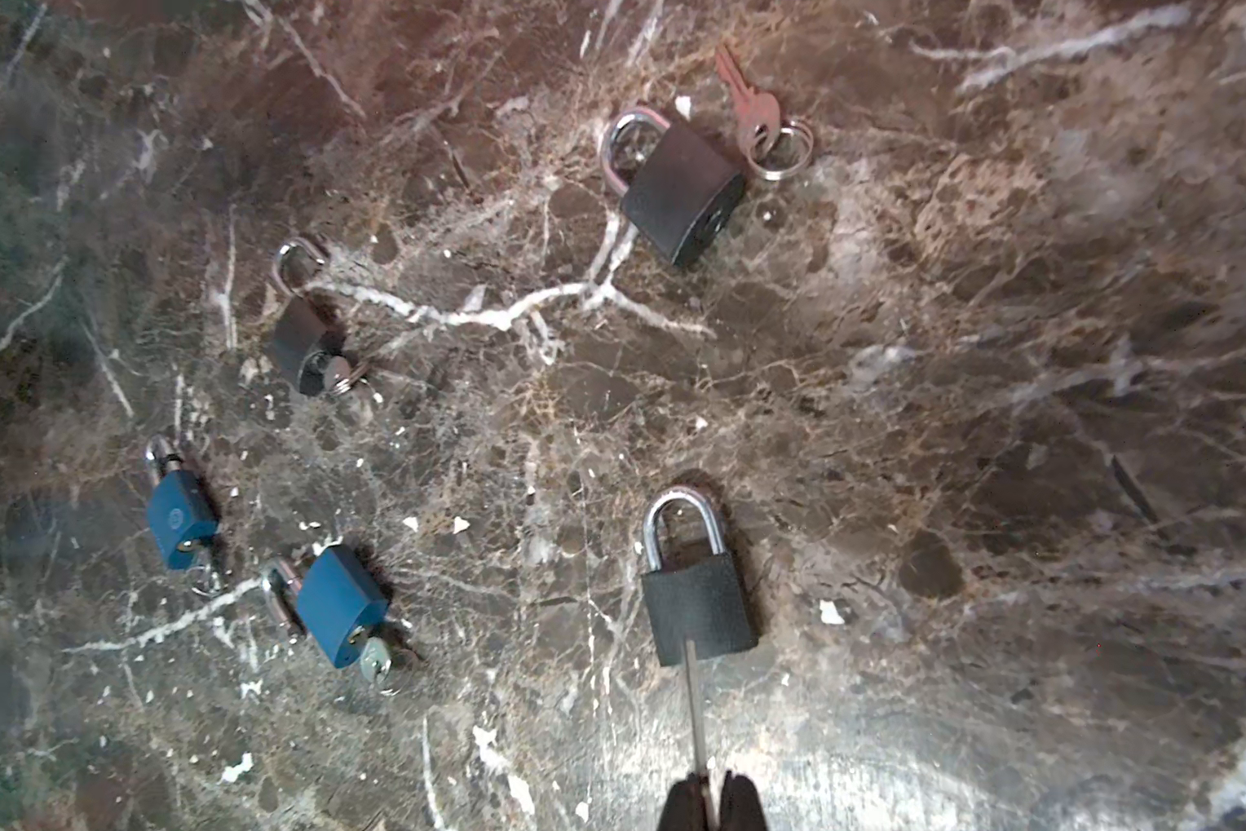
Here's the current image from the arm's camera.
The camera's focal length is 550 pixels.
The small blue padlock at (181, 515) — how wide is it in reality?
0.034 m
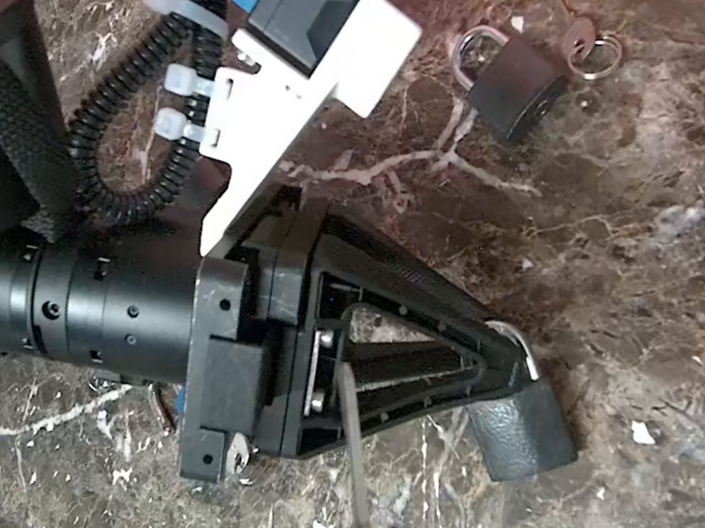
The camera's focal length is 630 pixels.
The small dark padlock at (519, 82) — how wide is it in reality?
0.033 m
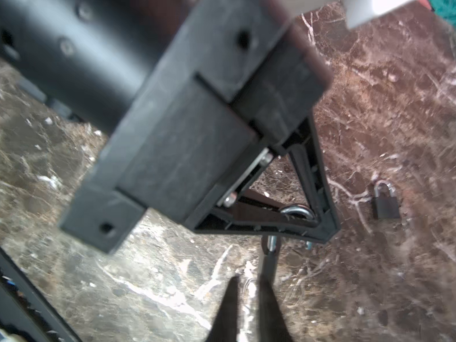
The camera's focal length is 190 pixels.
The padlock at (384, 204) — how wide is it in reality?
0.034 m
